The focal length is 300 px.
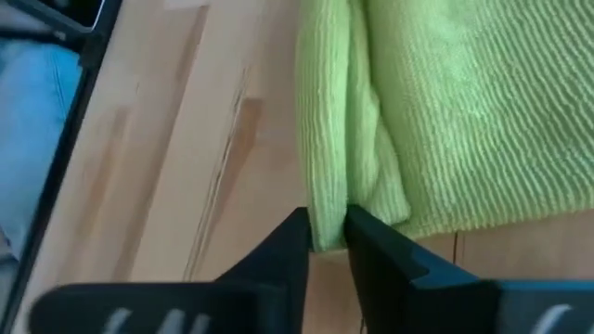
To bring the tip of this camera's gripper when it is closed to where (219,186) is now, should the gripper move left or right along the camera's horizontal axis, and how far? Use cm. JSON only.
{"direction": "left", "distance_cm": 4.9}

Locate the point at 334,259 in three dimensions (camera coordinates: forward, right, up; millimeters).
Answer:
(117, 13, -35)

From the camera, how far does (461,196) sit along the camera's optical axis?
0.307 feet

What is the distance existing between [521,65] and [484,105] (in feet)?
0.05

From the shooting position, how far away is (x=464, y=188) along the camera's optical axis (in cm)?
9.4

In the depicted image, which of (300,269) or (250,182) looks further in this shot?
(250,182)

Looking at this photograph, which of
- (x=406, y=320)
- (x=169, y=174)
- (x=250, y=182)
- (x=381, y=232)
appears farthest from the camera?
(x=169, y=174)

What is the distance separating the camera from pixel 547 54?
0.09m

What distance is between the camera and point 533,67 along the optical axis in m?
0.09

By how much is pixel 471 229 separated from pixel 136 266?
0.16 metres

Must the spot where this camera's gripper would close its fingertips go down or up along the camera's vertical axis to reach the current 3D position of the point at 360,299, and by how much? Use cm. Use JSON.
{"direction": "down", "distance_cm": 2.1}

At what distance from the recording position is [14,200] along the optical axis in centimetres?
22.6

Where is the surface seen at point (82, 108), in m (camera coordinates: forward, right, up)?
(0.212, -0.154, 0.043)

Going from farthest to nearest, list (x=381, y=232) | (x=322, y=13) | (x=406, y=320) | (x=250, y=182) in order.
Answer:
1. (x=250, y=182)
2. (x=322, y=13)
3. (x=381, y=232)
4. (x=406, y=320)

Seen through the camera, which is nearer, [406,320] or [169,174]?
[406,320]

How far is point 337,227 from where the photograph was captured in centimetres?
9.7

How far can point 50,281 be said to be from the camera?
0.624 feet

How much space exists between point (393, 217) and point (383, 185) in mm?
11

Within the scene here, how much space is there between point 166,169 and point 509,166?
15.5 cm

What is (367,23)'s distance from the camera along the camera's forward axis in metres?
0.11

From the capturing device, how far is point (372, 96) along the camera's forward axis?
10.8 cm

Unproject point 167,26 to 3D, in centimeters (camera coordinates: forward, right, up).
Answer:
(18.7, -8.3, 8.9)

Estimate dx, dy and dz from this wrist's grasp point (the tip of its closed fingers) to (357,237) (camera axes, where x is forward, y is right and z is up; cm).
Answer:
(-2.0, 0.7, -0.2)

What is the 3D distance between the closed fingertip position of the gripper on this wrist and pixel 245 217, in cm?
4.5

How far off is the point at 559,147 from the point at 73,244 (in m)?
0.24

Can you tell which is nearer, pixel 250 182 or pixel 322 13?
pixel 322 13

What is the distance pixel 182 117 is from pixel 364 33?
106 mm
